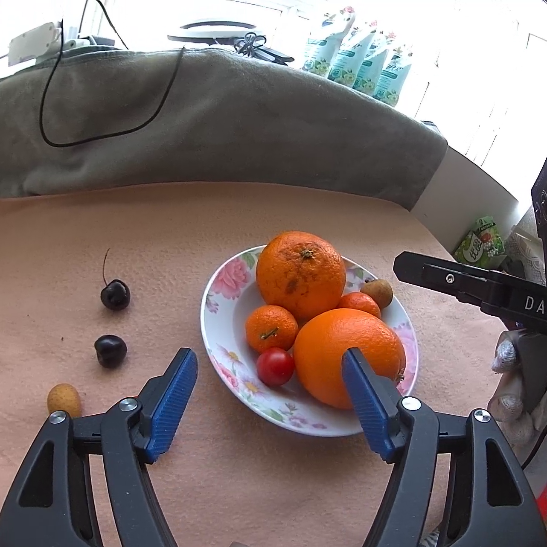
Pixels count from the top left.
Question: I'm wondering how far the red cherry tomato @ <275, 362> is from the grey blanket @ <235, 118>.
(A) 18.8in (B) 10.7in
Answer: (B)

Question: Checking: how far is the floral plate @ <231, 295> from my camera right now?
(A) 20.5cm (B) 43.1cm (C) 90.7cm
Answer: (A)

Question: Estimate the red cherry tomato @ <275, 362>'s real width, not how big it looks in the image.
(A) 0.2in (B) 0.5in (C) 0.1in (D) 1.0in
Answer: (D)

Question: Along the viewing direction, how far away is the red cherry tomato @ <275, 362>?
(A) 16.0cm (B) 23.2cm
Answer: (A)

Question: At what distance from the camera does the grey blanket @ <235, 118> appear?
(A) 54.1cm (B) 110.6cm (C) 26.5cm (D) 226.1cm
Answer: (C)

